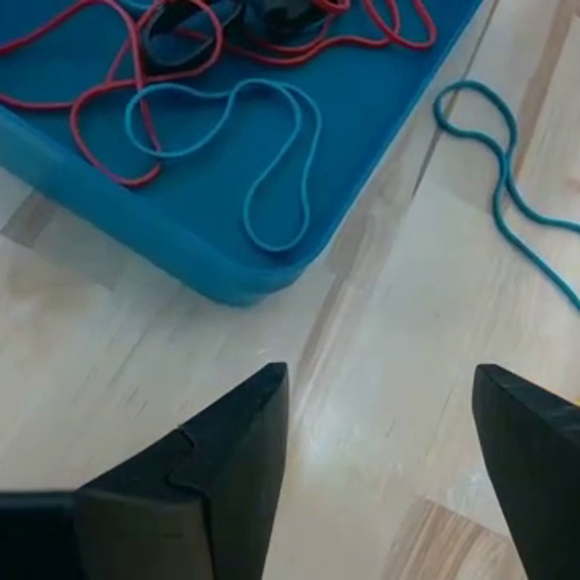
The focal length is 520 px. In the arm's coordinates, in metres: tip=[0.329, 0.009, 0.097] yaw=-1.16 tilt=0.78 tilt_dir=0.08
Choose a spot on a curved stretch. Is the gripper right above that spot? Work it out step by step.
Curved stretch: pixel (466, 86)
Where the gripper would land: (288, 436)
Error right in the image ~ 0.083 m
Error up in the image ~ 0.175 m
Image right, in the arm's axes = (cos(yaw), sin(yaw)) = (cos(-1.16), sin(-1.16)) = (0.399, -0.917)
Image up, in the arm's axes = (-sin(yaw), cos(yaw)) = (0.917, 0.399)
Move = error right * image right + error up * image up = 0.083 * (0.399, -0.917) + 0.175 * (0.917, 0.399) = (0.194, -0.006) m
Target = tip + move = (0.329, 0.009) + (0.194, -0.006) = (0.523, 0.003) m
Length of the move = sqrt(0.194**2 + (-0.006)**2) = 0.194 m
Lined up (within 0.02 m)? 0.194 >= 0.02, so no
